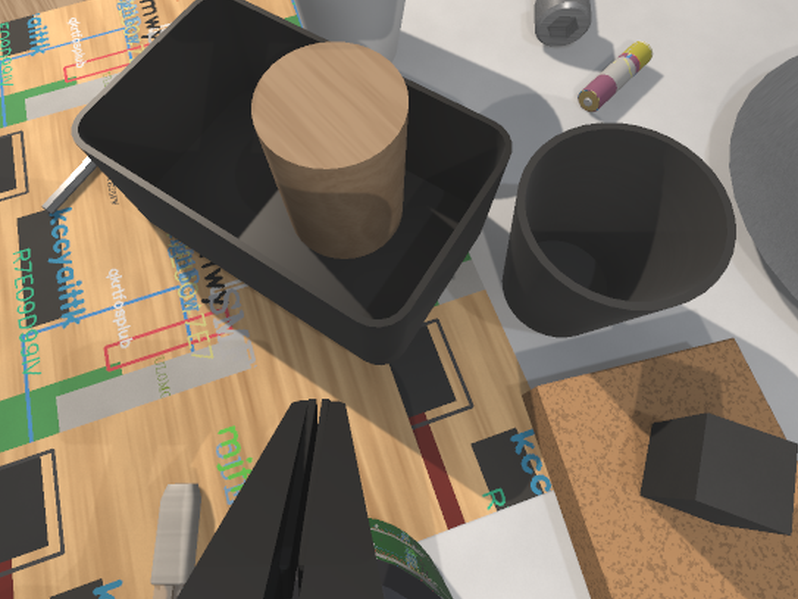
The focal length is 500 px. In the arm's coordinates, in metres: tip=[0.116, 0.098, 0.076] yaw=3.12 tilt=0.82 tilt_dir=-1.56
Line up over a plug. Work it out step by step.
Plug: at (174, 546)
Going straight down, the gripper lands at: (356, 445)
Offset right in the image ≈ -0.072 m
Offset up in the image ≈ -0.041 m
Image right, in the arm's axes = (cos(yaw), sin(yaw)) = (cos(3.12), sin(3.12)) = (-1.000, 0.022)
Image up, in the arm's axes = (-sin(yaw), cos(yaw)) = (-0.022, -1.000)
Move = offset right × image right + offset up × image up = -0.072 × (-1.000, 0.022) + (-0.041) × (-0.022, -1.000) = (0.073, 0.039) m
Target = tip + move = (0.116, 0.098) + (0.073, 0.039) = (0.189, 0.137) m
Length of the move = √(0.073² + 0.039²) = 0.083 m
Already lined up (within 0.02 m)? 0.083 ≥ 0.02, so no
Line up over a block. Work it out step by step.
Block: at (722, 473)
Going straight down, the gripper lands at: (356, 445)
Offset right in the image ≈ 0.120 m
Offset up in the image ≈ -0.009 m
Image right, in the arm's axes = (cos(yaw), sin(yaw)) = (cos(3.12), sin(3.12)) = (-1.000, 0.022)
Image up, in the arm's axes = (-sin(yaw), cos(yaw)) = (-0.022, -1.000)
Move = offset right × image right + offset up × image up = 0.120 × (-1.000, 0.022) + (-0.009) × (-0.022, -1.000) = (-0.120, 0.012) m
Target = tip + move = (0.116, 0.098) + (-0.120, 0.012) = (-0.004, 0.110) m
Length of the move = √((-0.120)² + 0.012²) = 0.121 m
Already lined up (within 0.02 m)? 0.121 ≥ 0.02, so no
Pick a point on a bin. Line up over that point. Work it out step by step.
Bin: at (229, 180)
Going straight down, the gripper lands at: (356, 445)
Offset right in the image ≈ -0.074 m
Offset up in the image ≈ 0.137 m
Image right, in the arm's axes = (cos(yaw), sin(yaw)) = (cos(3.12), sin(3.12)) = (-1.000, 0.022)
Image up, in the arm's axes = (-sin(yaw), cos(yaw)) = (-0.022, -1.000)
Move = offset right × image right + offset up × image up = -0.074 × (-1.000, 0.022) + 0.137 × (-0.022, -1.000) = (0.071, -0.139) m
Target = tip + move = (0.116, 0.098) + (0.071, -0.139) = (0.187, -0.041) m
Length of the move = √(0.071² + (-0.139)²) = 0.156 m
Already lined up (within 0.02 m)? 0.156 ≥ 0.02, so no
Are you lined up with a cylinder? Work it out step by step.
Cylinder: at (335, 144)
Going straight down, the gripper lands at: (356, 445)
Offset right in the image ≈ -0.006 m
Offset up in the image ≈ 0.101 m
Image right, in the arm's axes = (cos(yaw), sin(yaw)) = (cos(3.12), sin(3.12)) = (-1.000, 0.022)
Image up, in the arm's axes = (-sin(yaw), cos(yaw)) = (-0.022, -1.000)
Move = offset right × image right + offset up × image up = -0.006 × (-1.000, 0.022) + 0.101 × (-0.022, -1.000) = (0.004, -0.101) m
Target = tip + move = (0.116, 0.098) + (0.004, -0.101) = (0.120, -0.003) m
Length of the move = √(0.004² + (-0.101)²) = 0.101 m
Lined up (within 0.02 m)? 0.101 ≥ 0.02, so no
